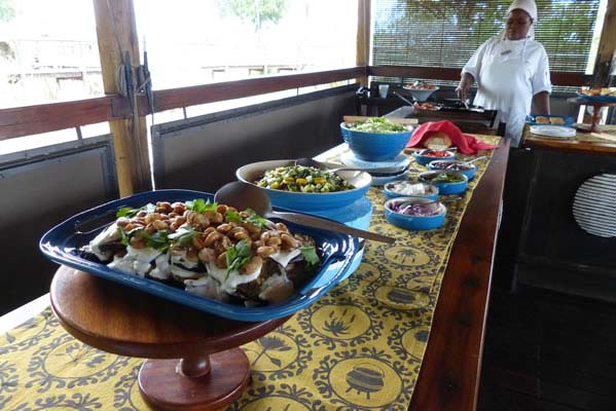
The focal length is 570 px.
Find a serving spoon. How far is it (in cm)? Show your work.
Location: (263, 208)
Endpoints: (216, 191), (395, 240)
Size in pixels = sqrt((395 - 216)^2 + (240 - 191)^2) = 186 px
Real size ≈ 31.8 cm
Depth = focal length * real size / size in pixels = 570 * 31.8 / 186 = 97.5 cm
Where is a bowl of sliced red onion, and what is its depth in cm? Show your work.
Location: (414, 213)
Endpoints: (385, 211), (444, 216)
Size in pixels = sqrt((444 - 385)^2 + (216 - 211)^2) = 59 px
Real size ≈ 13.5 cm
Depth = focal length * real size / size in pixels = 570 * 13.5 / 59 = 130.4 cm
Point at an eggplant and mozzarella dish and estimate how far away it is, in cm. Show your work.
Location: (207, 250)
Endpoints: (98, 235), (316, 266)
Size in pixels = sqrt((316 - 98)^2 + (266 - 235)^2) = 220 px
Real size ≈ 28.7 cm
Depth = focal length * real size / size in pixels = 570 * 28.7 / 220 = 74.4 cm
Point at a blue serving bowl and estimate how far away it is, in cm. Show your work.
Location: (305, 197)
Endpoints: (238, 179), (363, 195)
Size in pixels = sqrt((363 - 238)^2 + (195 - 179)^2) = 126 px
Real size ≈ 24.8 cm
Depth = focal length * real size / size in pixels = 570 * 24.8 / 126 = 112.2 cm
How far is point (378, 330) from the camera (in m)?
0.912
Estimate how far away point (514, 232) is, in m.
2.407
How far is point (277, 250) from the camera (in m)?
0.741
